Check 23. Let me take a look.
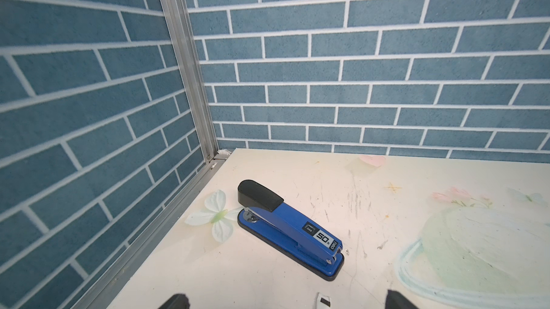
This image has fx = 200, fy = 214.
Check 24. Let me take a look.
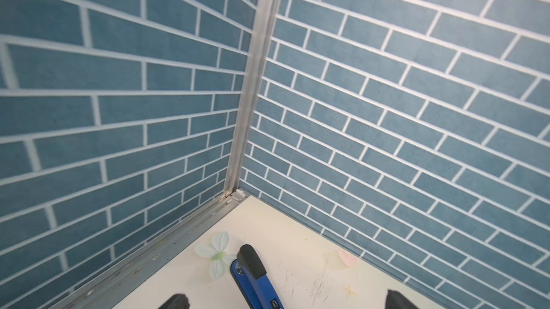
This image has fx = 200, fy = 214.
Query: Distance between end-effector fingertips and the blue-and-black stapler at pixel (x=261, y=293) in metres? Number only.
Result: 0.270
